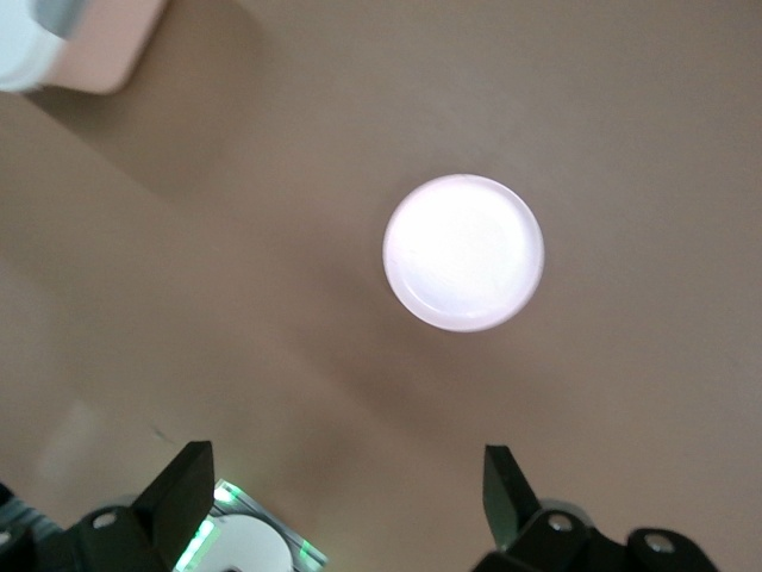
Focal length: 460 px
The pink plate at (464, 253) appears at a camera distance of 56.3 cm.
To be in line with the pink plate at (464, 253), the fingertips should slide 11.3 cm to the right.
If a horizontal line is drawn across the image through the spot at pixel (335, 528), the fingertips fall above it.
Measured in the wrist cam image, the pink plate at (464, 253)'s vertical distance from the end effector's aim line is 5.5 cm up.
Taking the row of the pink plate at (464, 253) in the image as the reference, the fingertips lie below it.
